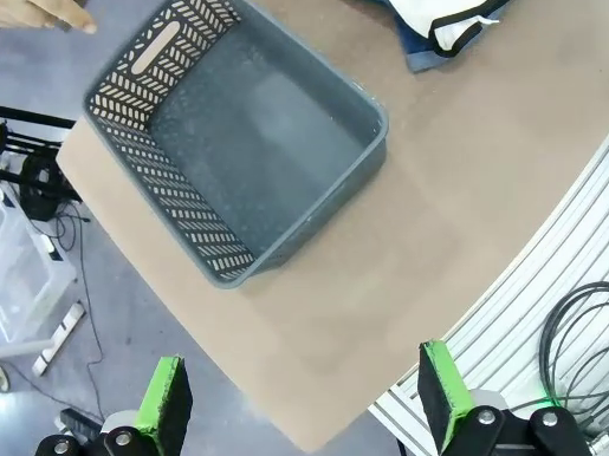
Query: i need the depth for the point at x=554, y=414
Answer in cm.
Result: 8.7 centimeters.
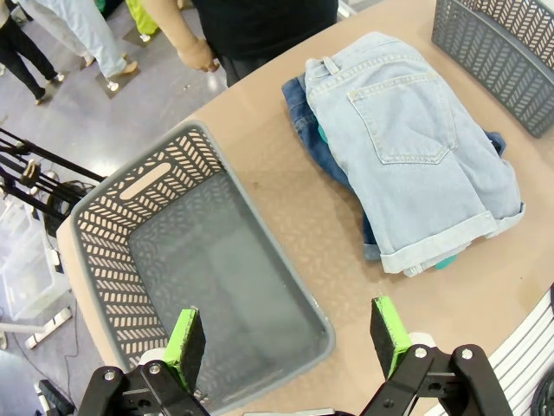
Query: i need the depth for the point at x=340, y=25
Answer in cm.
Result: 52.3 centimeters.
